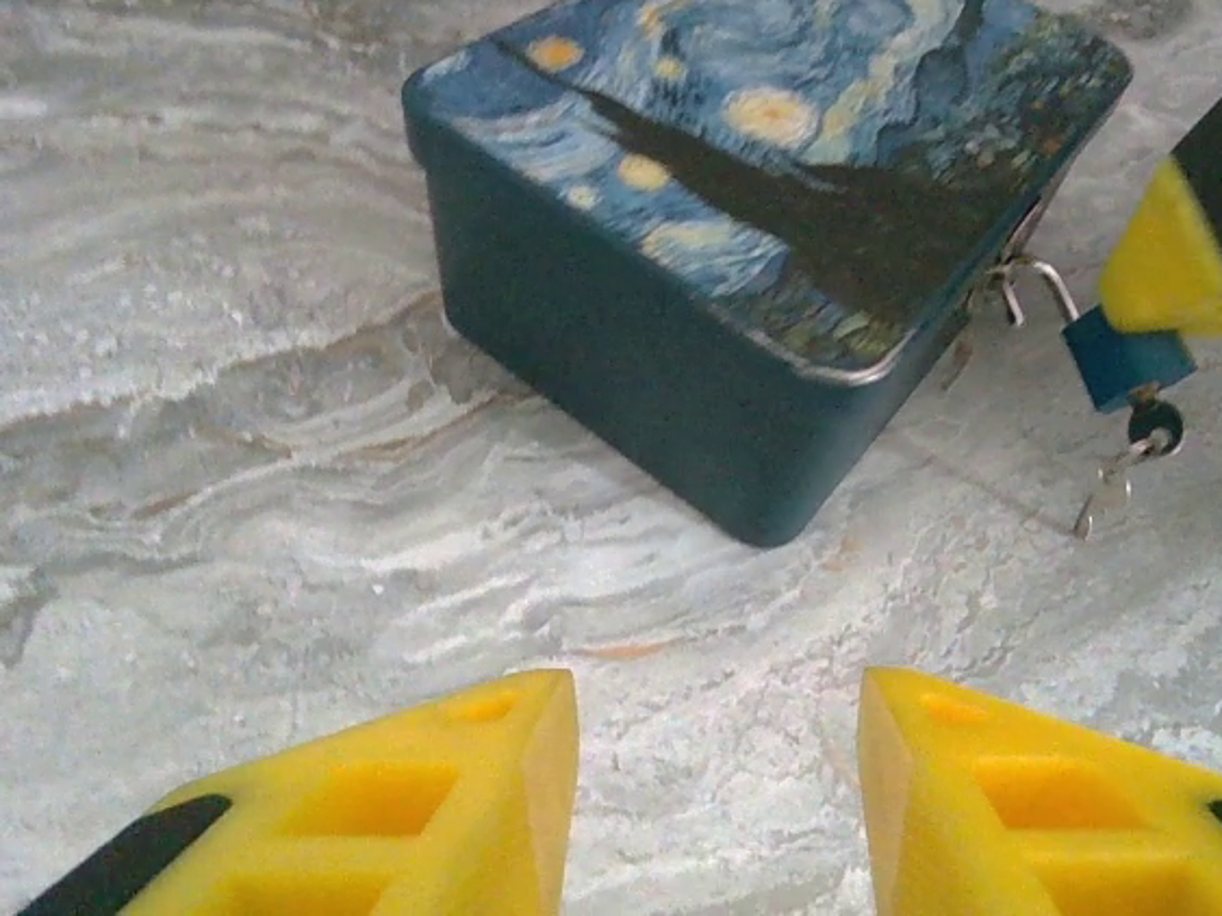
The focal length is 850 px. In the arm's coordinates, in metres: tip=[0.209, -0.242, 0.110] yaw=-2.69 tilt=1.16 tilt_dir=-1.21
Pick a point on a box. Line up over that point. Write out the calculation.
Box: at (730, 179)
Spot straight below the gripper: (615, 883)
Gap right in the image ~ 0.009 m
Gap up in the image ~ 0.117 m
Image right, in the arm's axes = (cos(yaw), sin(yaw)) = (cos(-2.69), sin(-2.69)) = (-0.900, -0.436)
Image up, in the arm's axes = (-sin(yaw), cos(yaw)) = (0.436, -0.900)
Move = gap right * image right + gap up * image up = 0.009 * (-0.900, -0.436) + 0.117 * (0.436, -0.900) = (0.043, -0.109) m
Goal = tip + move = (0.209, -0.242) + (0.043, -0.109) = (0.252, -0.351) m
Distance to move = sqrt(0.043**2 + (-0.109)**2) = 0.117 m
Lined up before the move (within 0.02 m)? 0.117 >= 0.02, so no
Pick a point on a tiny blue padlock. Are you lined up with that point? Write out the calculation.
Tiny blue padlock: at (1121, 363)
Spot straight below the gripper: (615, 883)
Gap right in the image ~ 0.107 m
Gap up in the image ~ 0.101 m
Image right, in the arm's axes = (cos(yaw), sin(yaw)) = (cos(-2.69), sin(-2.69)) = (-0.900, -0.436)
Image up, in the arm's axes = (-sin(yaw), cos(yaw)) = (0.436, -0.900)
Move = gap right * image right + gap up * image up = 0.107 * (-0.900, -0.436) + 0.101 * (0.436, -0.900) = (-0.052, -0.138) m
Goal = tip + move = (0.209, -0.242) + (-0.052, -0.138) = (0.157, -0.380) m
Distance to move = sqrt((-0.052)**2 + (-0.138)**2) = 0.147 m
Lined up (within 0.02 m)? 0.147 >= 0.02, so no
